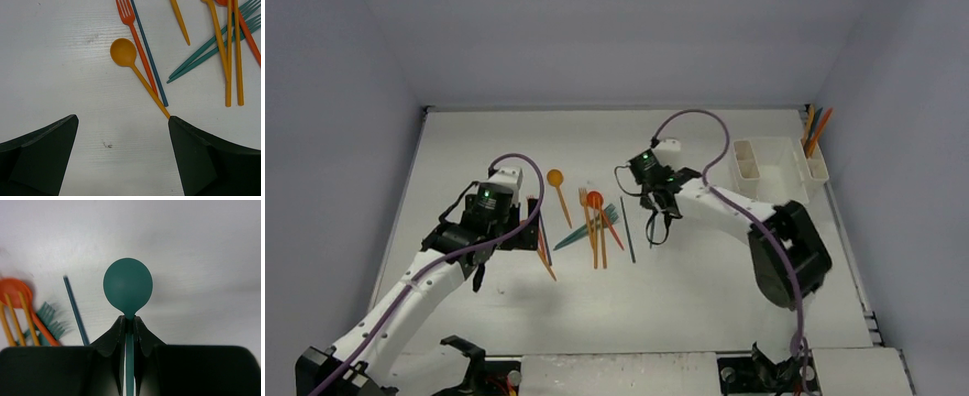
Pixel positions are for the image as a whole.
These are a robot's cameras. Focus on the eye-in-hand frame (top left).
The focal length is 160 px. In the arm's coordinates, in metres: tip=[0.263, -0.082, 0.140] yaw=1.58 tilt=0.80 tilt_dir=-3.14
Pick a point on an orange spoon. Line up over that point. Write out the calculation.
Orange spoon: pixel (140, 77)
Spot straight below the gripper: (125, 104)
Error right in the image ~ 0.025 m
Error up in the image ~ 0.045 m
Image right, in the arm's axes = (cos(yaw), sin(yaw)) = (cos(1.58), sin(1.58)) = (-0.009, 1.000)
Image up, in the arm's axes = (-sin(yaw), cos(yaw)) = (-1.000, -0.009)
Move = error right * image right + error up * image up = 0.025 * (-0.009, 1.000) + 0.045 * (-1.000, -0.009) = (-0.045, 0.025) m
Goal = tip + move = (0.263, -0.082) + (-0.045, 0.025) = (0.218, -0.057) m
Distance to move = sqrt((-0.045)**2 + 0.025**2) = 0.051 m
Lined up before the move (within 0.02 m)? 0.051 >= 0.02, so no
